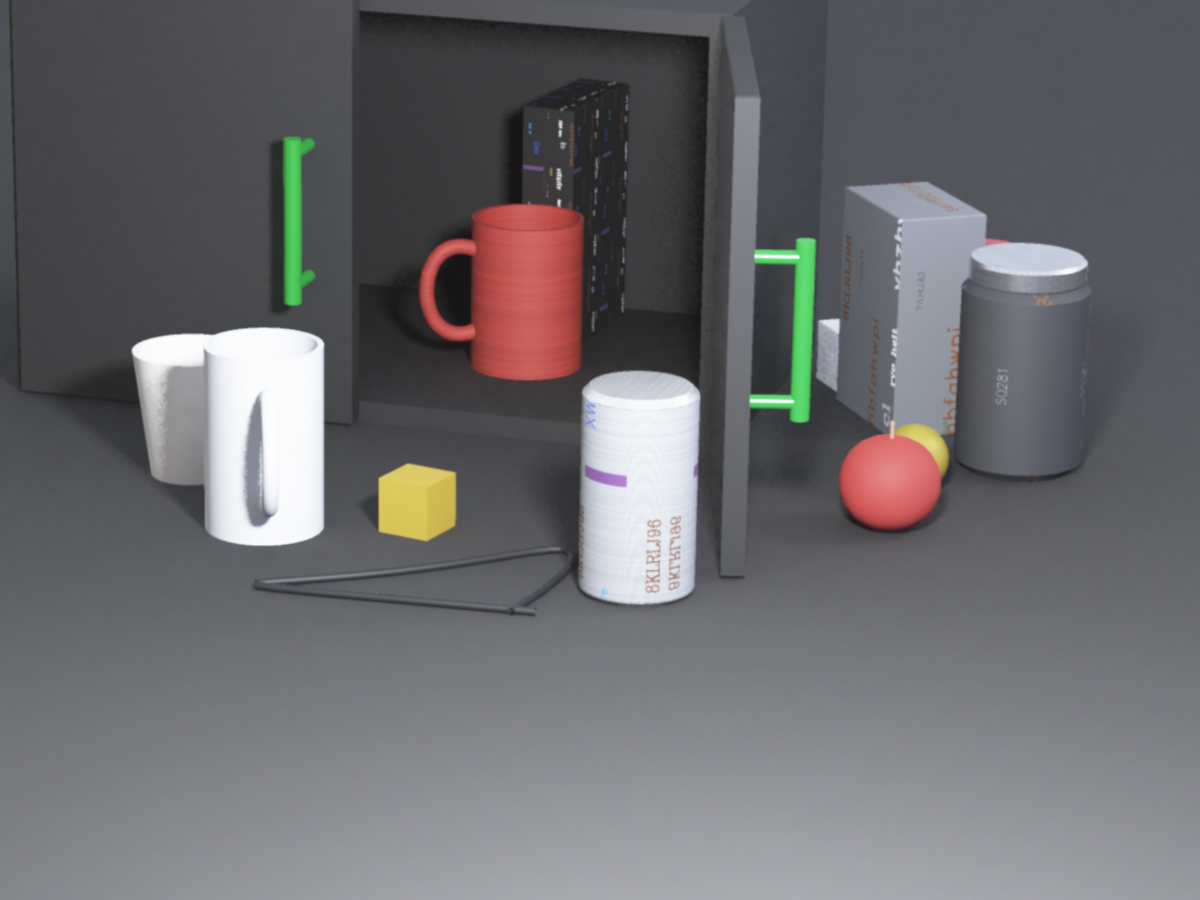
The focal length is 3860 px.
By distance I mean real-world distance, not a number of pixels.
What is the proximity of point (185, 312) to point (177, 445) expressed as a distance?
0.533 feet

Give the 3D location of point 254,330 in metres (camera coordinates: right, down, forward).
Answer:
(-0.205, -0.071, 2.295)

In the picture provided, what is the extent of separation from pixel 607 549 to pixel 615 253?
1.791 feet

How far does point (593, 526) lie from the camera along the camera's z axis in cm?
216.9

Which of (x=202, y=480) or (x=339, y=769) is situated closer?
(x=339, y=769)

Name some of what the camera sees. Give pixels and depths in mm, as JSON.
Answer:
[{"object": "mug", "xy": [517, 291], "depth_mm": 2534}]

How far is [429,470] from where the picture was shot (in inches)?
90.55

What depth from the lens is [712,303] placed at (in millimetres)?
2413

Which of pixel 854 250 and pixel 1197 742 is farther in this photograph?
pixel 854 250

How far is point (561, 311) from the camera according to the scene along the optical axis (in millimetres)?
2546

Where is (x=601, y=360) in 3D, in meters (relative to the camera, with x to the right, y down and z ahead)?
(0.001, -0.060, 2.599)

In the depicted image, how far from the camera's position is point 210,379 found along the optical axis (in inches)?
88.65

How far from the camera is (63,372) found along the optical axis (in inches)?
99.73

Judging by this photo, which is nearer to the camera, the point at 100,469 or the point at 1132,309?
the point at 100,469

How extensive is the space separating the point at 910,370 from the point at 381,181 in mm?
468

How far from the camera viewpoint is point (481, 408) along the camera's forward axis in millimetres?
2488

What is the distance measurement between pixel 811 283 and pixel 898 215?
0.275 meters

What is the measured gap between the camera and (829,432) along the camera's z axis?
8.207ft
